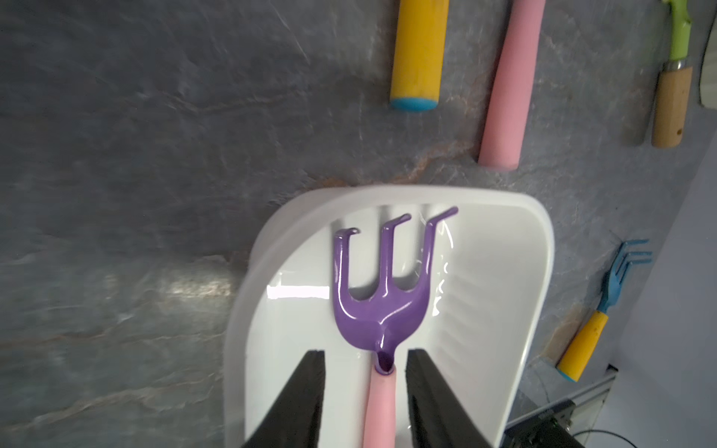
<question>how much distance between gripper fingers and the rake @ [382, 310]
(A) 11.4 cm
(B) 6.9 cm
(C) 19.0 cm</question>
<answer>(B) 6.9 cm</answer>
